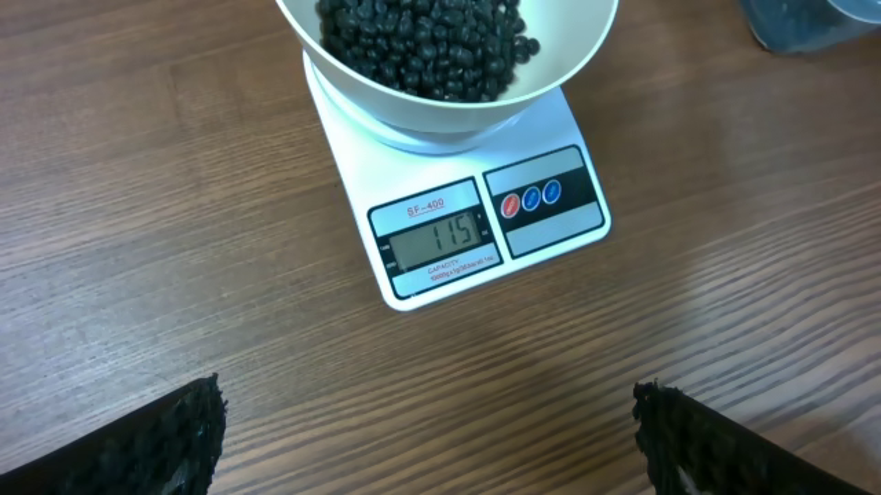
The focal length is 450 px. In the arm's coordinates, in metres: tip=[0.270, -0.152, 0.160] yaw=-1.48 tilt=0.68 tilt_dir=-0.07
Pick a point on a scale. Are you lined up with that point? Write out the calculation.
Scale: pixel (478, 204)
Where the gripper would land if lowered straight down: (400, 367)
Gap right in the picture ≈ 0.042 m
Gap up in the picture ≈ 0.097 m
Picture right, in the arm's axes = (cos(yaw), sin(yaw)) = (cos(-1.48), sin(-1.48)) = (0.091, -0.996)
Picture up, in the arm's axes = (-sin(yaw), cos(yaw)) = (0.996, 0.091)
Move = gap right × picture right + gap up × picture up = 0.042 × (0.091, -0.996) + 0.097 × (0.996, 0.091) = (0.100, -0.033) m
New position = tip + move = (0.270, -0.152) + (0.100, -0.033) = (0.370, -0.185) m
Distance to move = √(0.100² + (-0.033)²) = 0.105 m
Lined up (within 0.02 m)? 0.105 ≥ 0.02, so no
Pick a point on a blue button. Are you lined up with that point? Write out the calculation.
Blue button: pixel (552, 193)
Where the gripper would land if lowered straight down: (400, 367)
Gap right in the picture ≈ 0.090 m
Gap up in the picture ≈ 0.106 m
Picture right, in the arm's axes = (cos(yaw), sin(yaw)) = (cos(-1.48), sin(-1.48)) = (0.091, -0.996)
Picture up, in the arm's axes = (-sin(yaw), cos(yaw)) = (0.996, 0.091)
Move = gap right × picture right + gap up × picture up = 0.090 × (0.091, -0.996) + 0.106 × (0.996, 0.091) = (0.114, -0.080) m
New position = tip + move = (0.270, -0.152) + (0.114, -0.080) = (0.384, -0.232) m
Distance to move = √(0.114² + (-0.080)²) = 0.139 m
Lined up (within 0.02 m)? 0.139 ≥ 0.02, so no
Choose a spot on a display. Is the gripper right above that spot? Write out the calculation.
Display: pixel (442, 238)
Where the gripper would land if lowered straight down: (400, 367)
Gap right in the picture ≈ 0.021 m
Gap up in the picture ≈ 0.074 m
Picture right, in the arm's axes = (cos(yaw), sin(yaw)) = (cos(-1.48), sin(-1.48)) = (0.091, -0.996)
Picture up, in the arm's axes = (-sin(yaw), cos(yaw)) = (0.996, 0.091)
Move = gap right × picture right + gap up × picture up = 0.021 × (0.091, -0.996) + 0.074 × (0.996, 0.091) = (0.076, -0.014) m
New position = tip + move = (0.270, -0.152) + (0.076, -0.014) = (0.346, -0.166) m
Distance to move = √(0.076² + (-0.014)²) = 0.077 m
Lined up (within 0.02 m)? 0.077 ≥ 0.02, so no
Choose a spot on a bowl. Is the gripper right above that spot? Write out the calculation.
Bowl: pixel (570, 22)
Where the gripper would land if lowered straight down: (400, 367)
Gap right in the picture ≈ 0.082 m
Gap up in the picture ≈ 0.185 m
Picture right, in the arm's axes = (cos(yaw), sin(yaw)) = (cos(-1.48), sin(-1.48)) = (0.091, -0.996)
Picture up, in the arm's axes = (-sin(yaw), cos(yaw)) = (0.996, 0.091)
Move = gap right × picture right + gap up × picture up = 0.082 × (0.091, -0.996) + 0.185 × (0.996, 0.091) = (0.192, -0.065) m
New position = tip + move = (0.270, -0.152) + (0.192, -0.065) = (0.462, -0.217) m
Distance to move = √(0.192² + (-0.065)²) = 0.203 m
Lined up (within 0.02 m)? 0.203 ≥ 0.02, so no
